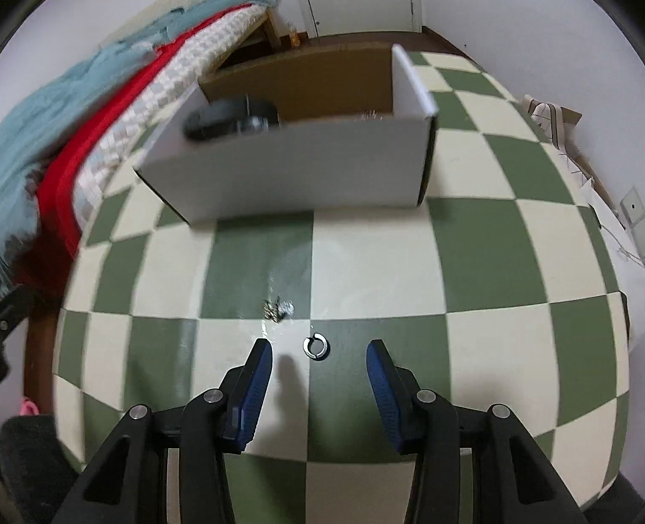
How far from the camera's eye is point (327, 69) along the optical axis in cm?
17.3

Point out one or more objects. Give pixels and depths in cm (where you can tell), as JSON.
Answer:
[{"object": "checkered table", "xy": [489, 262], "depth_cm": 13.5}, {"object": "small open metal ring", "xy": [316, 346]}]

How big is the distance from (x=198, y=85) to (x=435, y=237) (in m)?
0.234

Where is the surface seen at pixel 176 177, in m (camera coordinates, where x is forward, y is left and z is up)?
(0.138, 0.090, 0.054)

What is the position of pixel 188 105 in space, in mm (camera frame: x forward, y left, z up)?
(170, 111, 135)

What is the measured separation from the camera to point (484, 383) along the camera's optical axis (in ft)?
0.352

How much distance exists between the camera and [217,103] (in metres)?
0.162

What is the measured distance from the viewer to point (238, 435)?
5.7 centimetres

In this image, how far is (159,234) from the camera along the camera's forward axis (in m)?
0.194

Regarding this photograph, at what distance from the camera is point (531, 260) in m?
0.129

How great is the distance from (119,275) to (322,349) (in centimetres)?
19.6

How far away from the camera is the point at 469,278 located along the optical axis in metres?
0.134

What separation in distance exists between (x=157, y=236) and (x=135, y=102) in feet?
1.563

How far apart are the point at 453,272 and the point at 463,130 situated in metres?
0.145

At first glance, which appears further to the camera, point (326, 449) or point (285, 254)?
point (285, 254)

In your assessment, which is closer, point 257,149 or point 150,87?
point 257,149

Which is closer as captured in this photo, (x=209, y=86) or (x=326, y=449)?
(x=326, y=449)

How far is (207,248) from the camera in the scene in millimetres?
176
